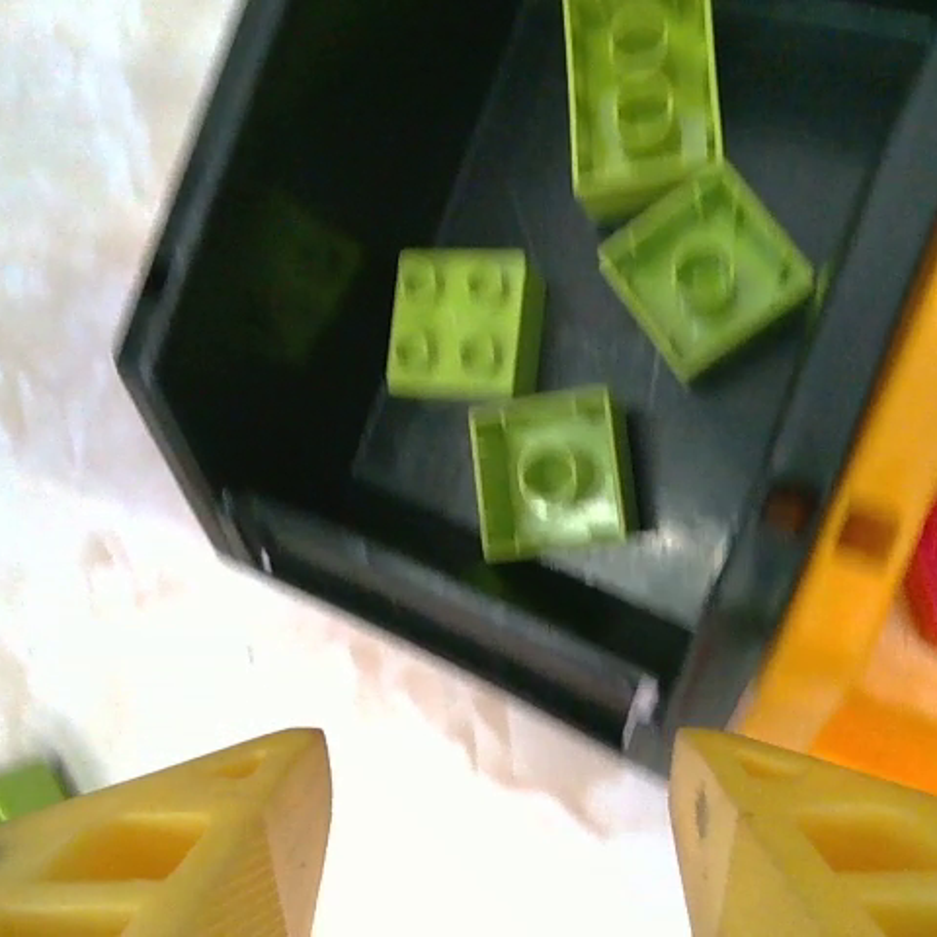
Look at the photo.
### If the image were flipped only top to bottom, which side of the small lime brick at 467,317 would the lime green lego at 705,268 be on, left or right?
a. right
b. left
a. right

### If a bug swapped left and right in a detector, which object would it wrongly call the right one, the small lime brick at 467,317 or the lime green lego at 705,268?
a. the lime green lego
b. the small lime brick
b. the small lime brick

